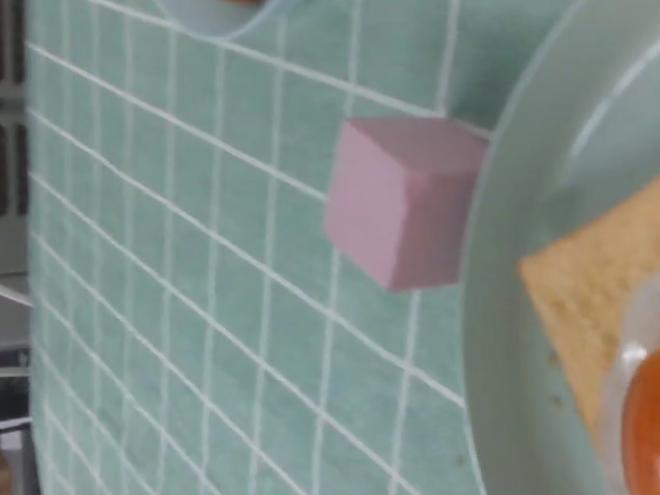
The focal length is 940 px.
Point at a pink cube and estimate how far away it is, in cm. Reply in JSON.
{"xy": [405, 158], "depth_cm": 23.8}
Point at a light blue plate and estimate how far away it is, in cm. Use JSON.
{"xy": [211, 19], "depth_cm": 36.3}
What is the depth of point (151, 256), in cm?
48.0
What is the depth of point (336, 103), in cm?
32.2
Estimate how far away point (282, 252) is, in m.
0.368
